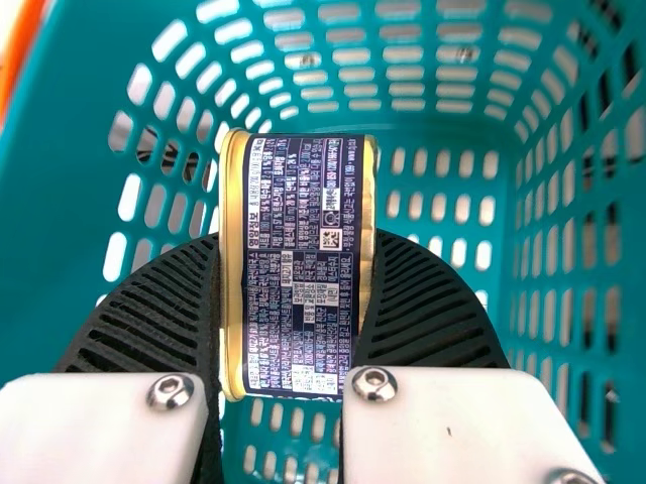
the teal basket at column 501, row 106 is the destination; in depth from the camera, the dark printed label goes farther
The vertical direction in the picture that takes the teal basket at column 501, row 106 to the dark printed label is down.
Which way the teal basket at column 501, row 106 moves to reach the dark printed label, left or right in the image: left.
